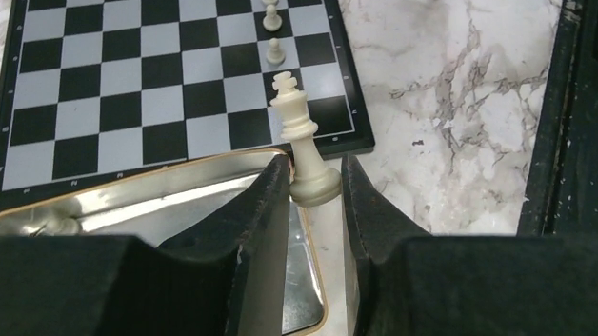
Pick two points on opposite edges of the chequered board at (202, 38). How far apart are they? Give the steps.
Actual size ~ 28.0 cm
Endpoints: (3, 70), (340, 16)
Apparent size = sqrt((340 - 3)**2 + (70 - 16)**2) = 341 px
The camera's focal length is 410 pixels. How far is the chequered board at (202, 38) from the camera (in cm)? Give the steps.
Depth = focal length * actual size / apparent size = 410 * 28.0 / 341 = 33.7 cm
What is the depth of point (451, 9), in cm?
40.3
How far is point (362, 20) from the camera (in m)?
0.391
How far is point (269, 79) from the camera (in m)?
0.339
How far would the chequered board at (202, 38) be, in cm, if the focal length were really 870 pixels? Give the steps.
Depth = focal length * actual size / apparent size = 870 * 28.0 / 341 = 71.4 cm
